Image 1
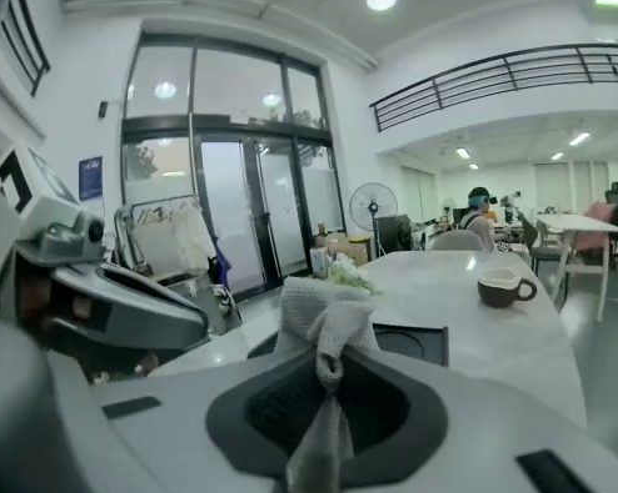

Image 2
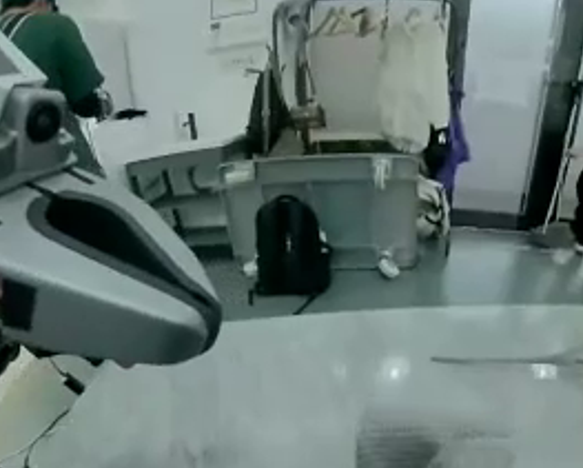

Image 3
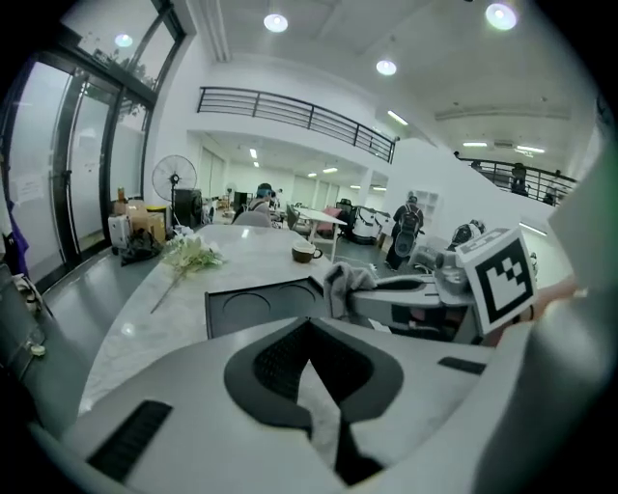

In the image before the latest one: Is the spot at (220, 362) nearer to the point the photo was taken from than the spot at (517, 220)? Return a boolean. True
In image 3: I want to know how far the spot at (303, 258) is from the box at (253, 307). Somewhere around 0.38 m.
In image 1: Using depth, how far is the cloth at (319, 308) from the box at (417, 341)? About 0.19 m, straight-line.
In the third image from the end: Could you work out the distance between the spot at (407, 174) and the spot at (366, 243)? It comes to 2.84 m.
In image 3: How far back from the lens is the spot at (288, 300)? Somewhere near 0.29 m.
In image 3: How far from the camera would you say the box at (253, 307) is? The box at (253, 307) sits about 0.25 m away.
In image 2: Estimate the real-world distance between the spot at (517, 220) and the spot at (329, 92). Close to 1.68 m.
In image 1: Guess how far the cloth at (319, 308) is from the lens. Maybe 0.11 m.
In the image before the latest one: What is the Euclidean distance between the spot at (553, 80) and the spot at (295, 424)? Best guess: 2.68 m.
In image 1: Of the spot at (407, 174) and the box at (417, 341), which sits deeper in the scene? The spot at (407, 174).
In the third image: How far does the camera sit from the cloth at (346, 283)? The depth is 0.16 m.
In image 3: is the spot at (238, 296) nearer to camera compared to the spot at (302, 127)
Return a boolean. True
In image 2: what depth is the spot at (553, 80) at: 1.90 m or so.
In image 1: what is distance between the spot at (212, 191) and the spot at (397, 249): Straight line: 3.20 m.
